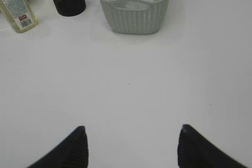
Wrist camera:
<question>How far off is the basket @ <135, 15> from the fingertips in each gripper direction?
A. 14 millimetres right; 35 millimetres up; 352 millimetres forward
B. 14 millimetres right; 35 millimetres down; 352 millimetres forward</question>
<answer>A</answer>
